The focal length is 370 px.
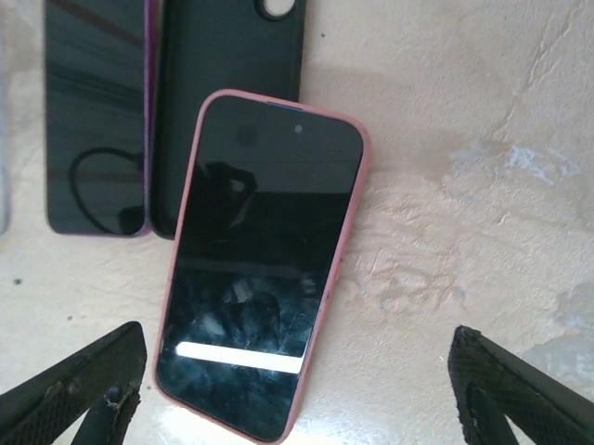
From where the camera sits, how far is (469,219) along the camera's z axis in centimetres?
14.7

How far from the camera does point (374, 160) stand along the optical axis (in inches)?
6.22

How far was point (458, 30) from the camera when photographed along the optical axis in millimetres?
147

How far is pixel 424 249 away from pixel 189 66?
0.466 feet

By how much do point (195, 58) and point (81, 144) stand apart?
8.0 cm

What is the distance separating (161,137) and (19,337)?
0.16 metres

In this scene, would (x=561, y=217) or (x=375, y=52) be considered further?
(x=375, y=52)

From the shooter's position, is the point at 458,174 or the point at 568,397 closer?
the point at 568,397

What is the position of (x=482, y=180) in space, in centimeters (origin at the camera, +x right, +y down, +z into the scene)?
(7.5, -1.6, 14.5)

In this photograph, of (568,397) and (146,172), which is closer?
(568,397)

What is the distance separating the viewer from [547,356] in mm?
139

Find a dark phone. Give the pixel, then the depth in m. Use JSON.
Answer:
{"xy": [93, 120], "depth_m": 0.197}

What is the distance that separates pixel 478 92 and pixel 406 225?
6.0 centimetres

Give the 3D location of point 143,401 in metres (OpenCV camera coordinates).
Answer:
(-0.082, 0.098, 0.196)

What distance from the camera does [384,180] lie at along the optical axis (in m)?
0.16

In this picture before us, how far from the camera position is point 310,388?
0.17m

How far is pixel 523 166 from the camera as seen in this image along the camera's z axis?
14.0 cm

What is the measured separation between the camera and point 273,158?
14.8cm
